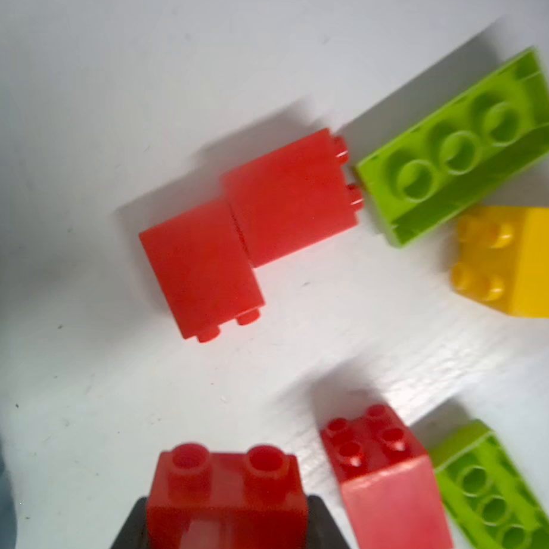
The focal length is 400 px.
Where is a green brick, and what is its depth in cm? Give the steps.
Position in the image: (498, 127)
Edges: (438, 109), (492, 190)
Size in pixels = sqrt((492 - 438)^2 + (190 - 109)^2) = 97 px
Real size ≈ 3.1 cm
Depth = focal length * real size / size in pixels = 400 * 3.1 / 97 = 12.8 cm
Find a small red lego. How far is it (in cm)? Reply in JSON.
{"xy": [224, 502], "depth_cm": 7.8}
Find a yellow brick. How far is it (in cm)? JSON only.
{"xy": [546, 261], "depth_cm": 12.1}
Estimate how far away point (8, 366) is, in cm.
15.9
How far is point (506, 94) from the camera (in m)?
0.132
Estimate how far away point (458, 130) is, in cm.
13.5
